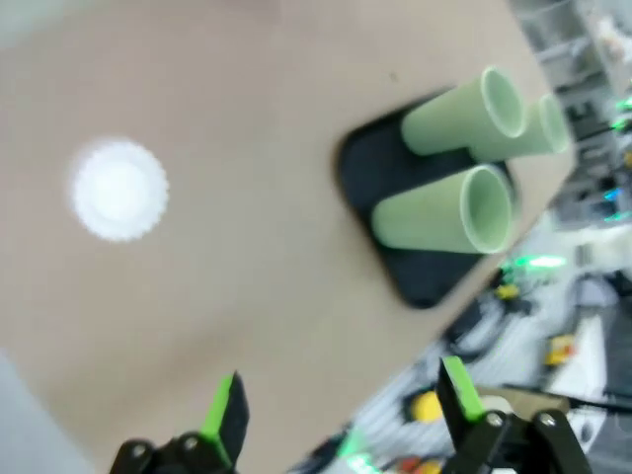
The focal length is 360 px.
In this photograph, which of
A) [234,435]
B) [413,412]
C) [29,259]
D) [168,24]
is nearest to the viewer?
[234,435]

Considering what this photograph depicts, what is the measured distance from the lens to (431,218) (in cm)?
35.5

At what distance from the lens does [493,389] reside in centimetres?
63.9

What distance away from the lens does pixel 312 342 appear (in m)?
0.412

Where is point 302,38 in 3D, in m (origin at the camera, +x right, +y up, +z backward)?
(-0.016, 0.262, -0.412)

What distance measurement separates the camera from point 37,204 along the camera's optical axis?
0.279 m

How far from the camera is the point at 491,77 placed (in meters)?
0.364

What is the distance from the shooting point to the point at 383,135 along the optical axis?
0.464 metres

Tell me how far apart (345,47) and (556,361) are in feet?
3.299

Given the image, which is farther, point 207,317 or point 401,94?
point 401,94

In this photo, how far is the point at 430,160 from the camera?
50.3 centimetres

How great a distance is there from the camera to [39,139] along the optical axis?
0.277 metres

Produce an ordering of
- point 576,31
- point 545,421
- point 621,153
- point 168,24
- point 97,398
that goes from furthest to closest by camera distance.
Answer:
point 576,31, point 621,153, point 168,24, point 97,398, point 545,421

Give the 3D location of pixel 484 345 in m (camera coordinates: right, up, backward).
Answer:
(0.395, -0.238, -0.761)

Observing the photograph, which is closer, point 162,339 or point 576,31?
point 162,339

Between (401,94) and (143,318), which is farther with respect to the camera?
(401,94)

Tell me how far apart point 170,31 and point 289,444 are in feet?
1.657

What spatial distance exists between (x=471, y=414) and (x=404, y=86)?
49.1 centimetres

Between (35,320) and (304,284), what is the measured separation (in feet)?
0.981

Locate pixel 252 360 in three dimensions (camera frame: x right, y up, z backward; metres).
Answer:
(-0.069, -0.129, -0.379)

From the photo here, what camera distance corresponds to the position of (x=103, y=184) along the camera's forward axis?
0.311 m

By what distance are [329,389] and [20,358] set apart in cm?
35.8

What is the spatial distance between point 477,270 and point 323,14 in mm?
449
